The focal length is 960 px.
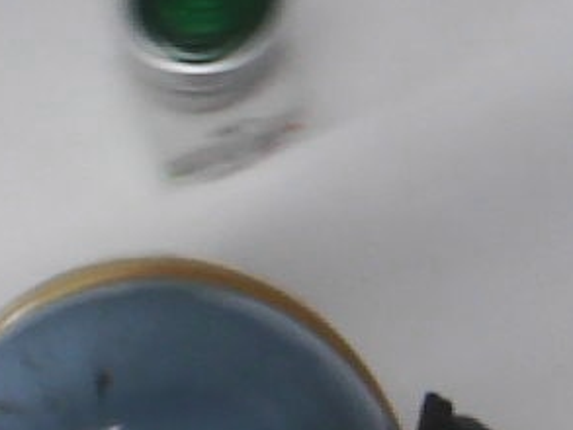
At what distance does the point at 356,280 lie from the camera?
0.228m

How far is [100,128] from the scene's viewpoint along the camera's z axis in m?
0.232

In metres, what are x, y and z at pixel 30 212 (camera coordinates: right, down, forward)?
(-0.062, -0.001, 0.227)

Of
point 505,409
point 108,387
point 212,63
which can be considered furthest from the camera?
point 505,409

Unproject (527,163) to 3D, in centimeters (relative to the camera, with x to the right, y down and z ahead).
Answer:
(5.6, -1.2, 23.5)

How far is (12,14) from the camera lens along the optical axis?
23.5 cm

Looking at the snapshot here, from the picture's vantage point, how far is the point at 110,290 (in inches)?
3.94

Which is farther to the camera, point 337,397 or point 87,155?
point 87,155

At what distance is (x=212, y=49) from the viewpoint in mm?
158

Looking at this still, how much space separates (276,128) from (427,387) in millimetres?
70

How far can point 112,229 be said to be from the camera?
22.7 centimetres

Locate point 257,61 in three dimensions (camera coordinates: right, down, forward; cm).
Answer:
(-0.5, -2.7, 17.2)

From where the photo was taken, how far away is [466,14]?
0.241m

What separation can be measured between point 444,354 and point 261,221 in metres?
0.052

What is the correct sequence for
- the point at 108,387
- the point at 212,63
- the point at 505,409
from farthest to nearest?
the point at 505,409 → the point at 212,63 → the point at 108,387

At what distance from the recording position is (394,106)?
9.28 inches

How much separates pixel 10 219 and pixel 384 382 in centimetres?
9.6

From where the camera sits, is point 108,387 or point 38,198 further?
point 38,198

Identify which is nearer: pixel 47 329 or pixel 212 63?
pixel 47 329

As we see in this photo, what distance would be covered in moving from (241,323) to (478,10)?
16.3 cm

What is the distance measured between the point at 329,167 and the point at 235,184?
2.3 cm

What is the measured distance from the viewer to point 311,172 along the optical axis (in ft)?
0.758

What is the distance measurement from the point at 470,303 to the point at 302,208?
0.145 feet
